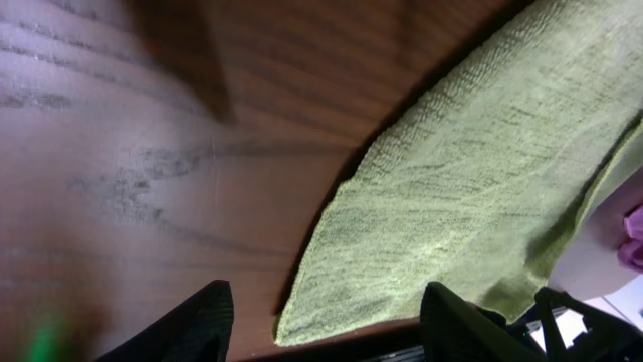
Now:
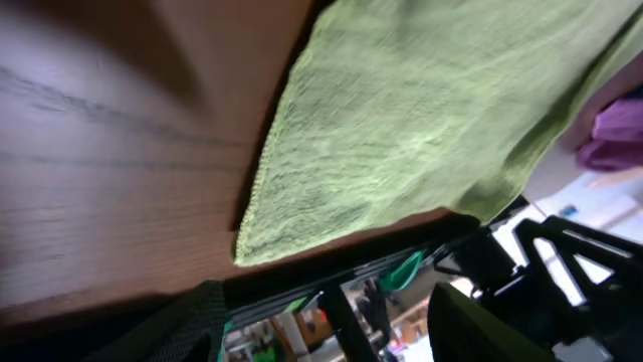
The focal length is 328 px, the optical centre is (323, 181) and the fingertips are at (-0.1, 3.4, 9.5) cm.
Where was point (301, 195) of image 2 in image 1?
[330, 289]
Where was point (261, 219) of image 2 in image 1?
[298, 308]
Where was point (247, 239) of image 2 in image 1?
[286, 324]
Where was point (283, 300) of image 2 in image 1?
out of view
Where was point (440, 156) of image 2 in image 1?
[451, 259]
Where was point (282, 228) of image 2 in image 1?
[314, 316]
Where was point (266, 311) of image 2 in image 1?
out of view
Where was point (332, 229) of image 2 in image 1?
[356, 319]
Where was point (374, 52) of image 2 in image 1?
[380, 198]
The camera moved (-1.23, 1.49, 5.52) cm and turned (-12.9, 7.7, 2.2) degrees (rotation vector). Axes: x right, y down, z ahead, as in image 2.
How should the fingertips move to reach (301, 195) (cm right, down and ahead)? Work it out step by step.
Match in image 1: (330, 289)
Lens distortion: small, but the shift is too small to rely on once the turn is undone
Depth ≈ 17.0 cm
Right of the camera = (x - centre x) × depth / focal length = (301 - 323) × 17.0 / 328 = -1.1 cm
Down from the camera = (y - centre y) × depth / focal length = (195 - 181) × 17.0 / 328 = 0.7 cm
From the fingertips = (right, down, depth) - fingertips = (-1.1, 0.7, 17.0) - (-0.1, 3.4, 9.5) = (-1.0, -2.7, 7.5) cm
Would closing now pinch that exact spot? no
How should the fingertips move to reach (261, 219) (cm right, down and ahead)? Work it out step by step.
Match in image 1: (298, 308)
Lens distortion: small
Corrected for the turn = (298, 308) rotated by (12.9, -7.7, -2.2) degrees = (259, 232)
Shift in y = 232 - 219 = 13 px
Pixels from centre = 232 - 181 = 51 px
Depth = (focal length × move down - pixels from centre × move ahead) / shift = (328 × 1.49 - 51 × 5.52) / 13 = (488.72 - 281.52) / 13 = 207.2 / 13 = 15.9 cm
Right of the camera = (x - centre x) × depth / focal length = (261 - 323) × 15.9 / 328 = -3.0 cm
Down from the camera = (y - centre y) × depth / focal length = (219 - 181) × 15.9 / 328 = 1.8 cm
From the fingertips = (right, down, depth) - fingertips = (-3.0, 1.8, 15.9) - (-0.1, 3.4, 9.5) = (-2.9, -1.6, 6.4) cm
Would closing now pinch that exact spot? no
